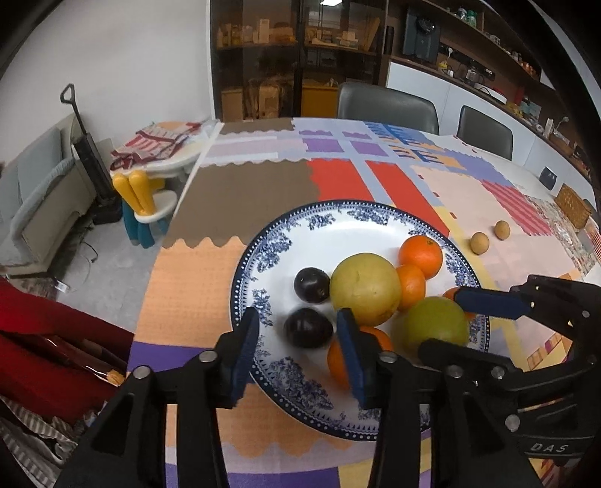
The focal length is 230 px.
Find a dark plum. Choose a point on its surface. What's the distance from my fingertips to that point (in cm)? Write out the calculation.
Where the fingertips would meet: at (297, 315), depth: about 13.1 cm
Dark plum: at (308, 327), depth: about 13.2 cm
Ahead = object depth - fingertip depth = 13.2 - 13.1 = 0.1 cm
Right of the fingertips: about 0.7 cm
Down from the fingertips: about 0.8 cm
Distance = sqrt(ahead^2 + right^2 + down^2) = sqrt(0.1^2 + 0.7^2 + 0.8^2) = 1.1 cm
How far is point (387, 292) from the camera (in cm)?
12.9
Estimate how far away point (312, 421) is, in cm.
10.3
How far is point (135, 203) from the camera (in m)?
0.90
